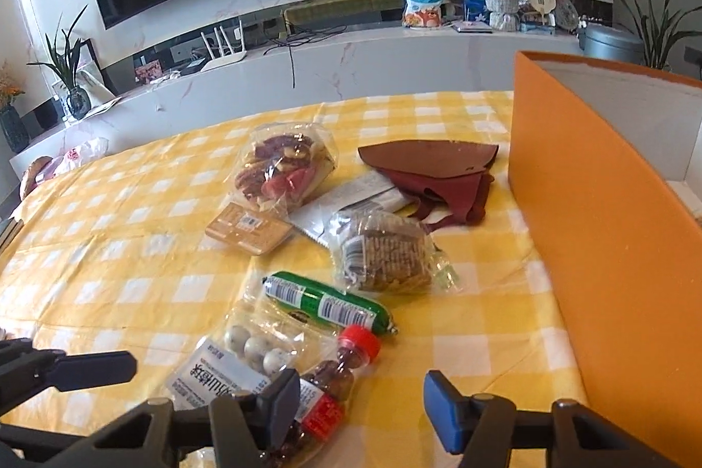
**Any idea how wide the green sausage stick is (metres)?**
0.019 m

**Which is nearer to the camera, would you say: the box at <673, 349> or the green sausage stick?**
the box

